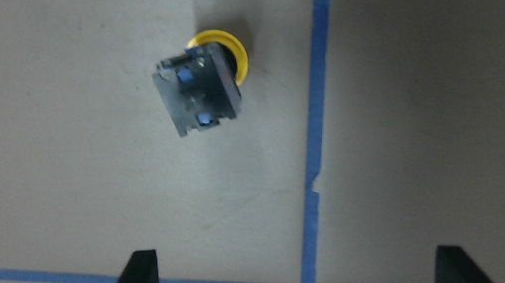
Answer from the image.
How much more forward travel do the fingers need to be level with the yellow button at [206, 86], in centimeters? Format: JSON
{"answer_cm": 5.8}
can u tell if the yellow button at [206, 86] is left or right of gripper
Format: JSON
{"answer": "left"}
